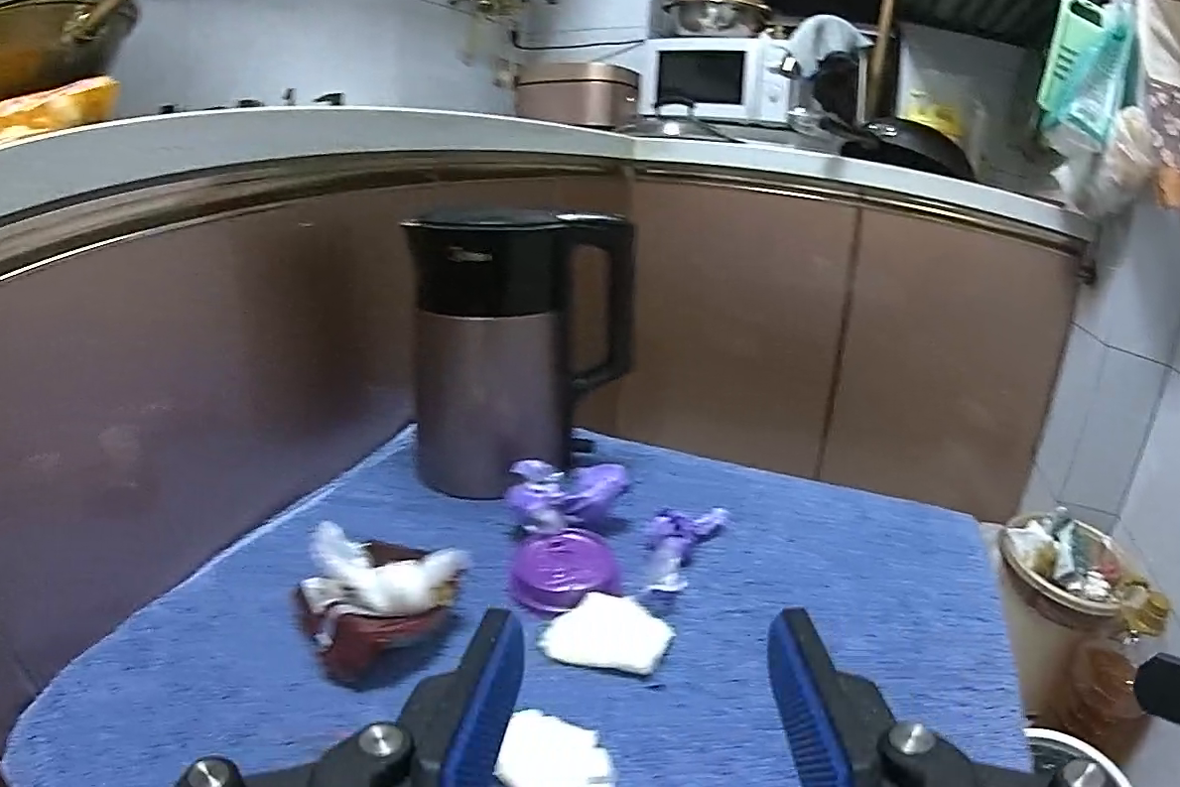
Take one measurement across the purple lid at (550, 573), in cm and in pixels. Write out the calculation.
True size ≈ 7.5 cm
Edges: (511, 583), (614, 559)
Apparent size = √((614 - 511)² + (583 - 559)²) = 106 px
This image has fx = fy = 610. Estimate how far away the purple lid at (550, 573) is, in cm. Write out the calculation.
Depth = focal length × true size / apparent size = 610 × 7.5 / 106 = 43.2 cm
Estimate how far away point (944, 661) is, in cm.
36.6
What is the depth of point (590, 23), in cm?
144.1
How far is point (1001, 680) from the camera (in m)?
0.346
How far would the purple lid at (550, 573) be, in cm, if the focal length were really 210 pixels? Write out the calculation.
Depth = focal length × true size / apparent size = 210 × 7.5 / 106 = 14.9 cm
